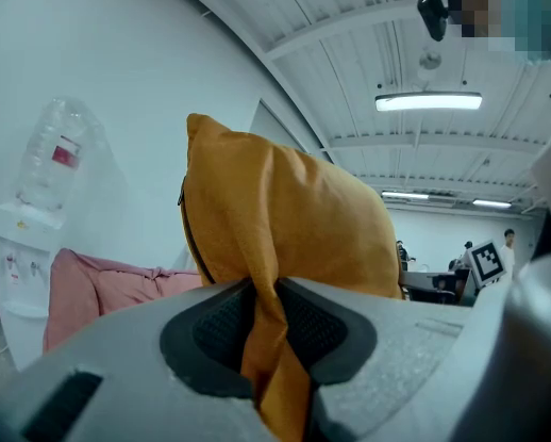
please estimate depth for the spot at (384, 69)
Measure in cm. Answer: 108.8 cm
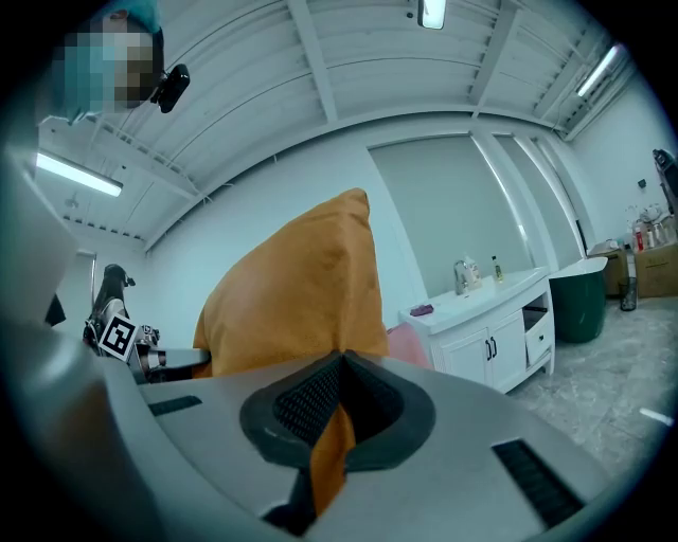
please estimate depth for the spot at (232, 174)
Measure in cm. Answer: 147.4 cm
